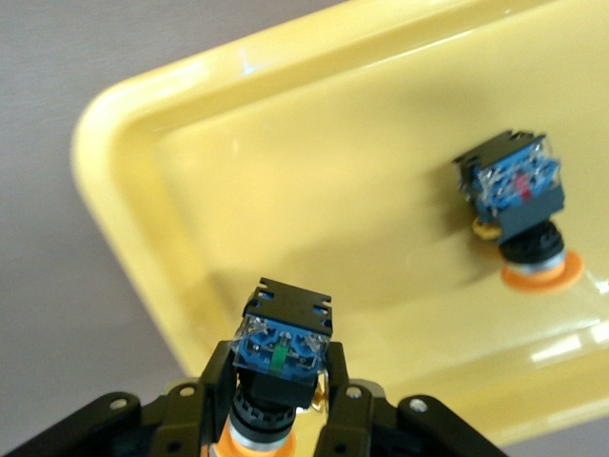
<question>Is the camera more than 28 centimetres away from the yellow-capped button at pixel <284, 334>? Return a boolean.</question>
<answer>false</answer>
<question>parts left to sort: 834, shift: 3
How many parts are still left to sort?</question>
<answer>There are 834 parts left to sort.</answer>
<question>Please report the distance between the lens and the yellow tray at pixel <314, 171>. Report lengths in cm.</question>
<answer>~18.6 centimetres</answer>
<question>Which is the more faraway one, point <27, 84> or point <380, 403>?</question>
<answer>point <27, 84></answer>
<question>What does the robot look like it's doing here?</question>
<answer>It seems to be picking or placing switch-like parts with its gripper.</answer>
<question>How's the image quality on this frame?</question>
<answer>It's a bit soft, with some glare on the shiny plastic.</answer>
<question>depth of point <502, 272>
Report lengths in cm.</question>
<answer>~20.4 centimetres</answer>
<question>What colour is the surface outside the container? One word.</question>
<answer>Grey</answer>
